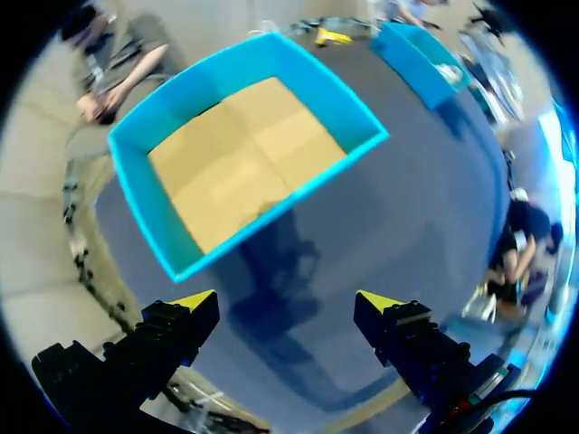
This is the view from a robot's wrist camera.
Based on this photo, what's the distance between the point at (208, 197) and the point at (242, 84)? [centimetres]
That's roughly 26.7 centimetres.
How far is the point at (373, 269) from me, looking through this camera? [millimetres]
Depth: 378 millimetres.
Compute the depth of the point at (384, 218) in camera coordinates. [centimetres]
It's 38.5 centimetres away.
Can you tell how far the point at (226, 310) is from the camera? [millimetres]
Around 348 millimetres.
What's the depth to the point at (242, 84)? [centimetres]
Somewhere near 34.2 centimetres.
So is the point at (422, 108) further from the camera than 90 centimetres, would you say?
No
